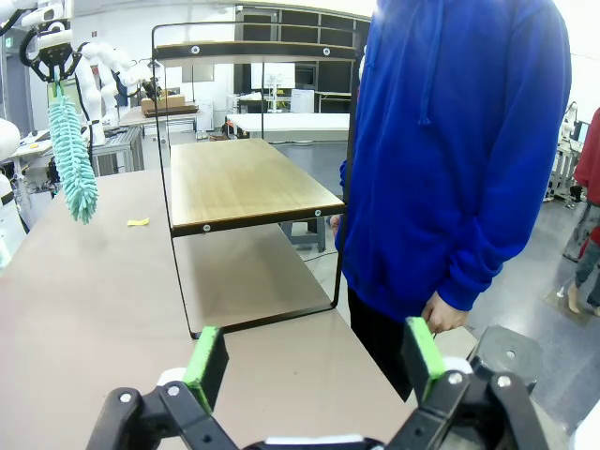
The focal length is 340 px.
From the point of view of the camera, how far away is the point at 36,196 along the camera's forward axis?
193.6cm

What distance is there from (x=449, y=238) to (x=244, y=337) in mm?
321

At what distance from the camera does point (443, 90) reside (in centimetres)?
37.9

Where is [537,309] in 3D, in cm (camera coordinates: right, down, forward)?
(149.8, 48.9, 172.1)

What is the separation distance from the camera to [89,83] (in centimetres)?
174.5

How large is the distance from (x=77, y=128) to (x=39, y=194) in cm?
201.6

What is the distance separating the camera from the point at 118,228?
671mm

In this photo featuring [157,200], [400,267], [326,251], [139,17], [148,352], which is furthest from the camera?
[139,17]

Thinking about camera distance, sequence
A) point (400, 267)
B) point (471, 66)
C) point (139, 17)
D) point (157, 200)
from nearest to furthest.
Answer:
point (471, 66), point (400, 267), point (157, 200), point (139, 17)

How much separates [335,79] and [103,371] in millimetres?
7361

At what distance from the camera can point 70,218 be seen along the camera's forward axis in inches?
27.78

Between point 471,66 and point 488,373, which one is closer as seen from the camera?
point 471,66

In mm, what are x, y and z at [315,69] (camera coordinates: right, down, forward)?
(321, -3407, 6527)

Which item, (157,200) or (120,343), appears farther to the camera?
(157,200)

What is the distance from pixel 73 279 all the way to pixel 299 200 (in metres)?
0.42

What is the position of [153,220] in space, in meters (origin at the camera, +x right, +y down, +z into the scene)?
(-0.328, -0.026, 0.706)

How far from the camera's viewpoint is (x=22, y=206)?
1.87m

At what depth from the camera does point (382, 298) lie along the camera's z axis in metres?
0.58

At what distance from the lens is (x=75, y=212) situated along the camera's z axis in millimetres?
531

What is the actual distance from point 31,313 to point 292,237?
1.98 metres

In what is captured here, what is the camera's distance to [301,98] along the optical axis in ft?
17.65

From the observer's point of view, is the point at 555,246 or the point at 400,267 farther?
the point at 555,246

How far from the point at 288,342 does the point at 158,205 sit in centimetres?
53.1
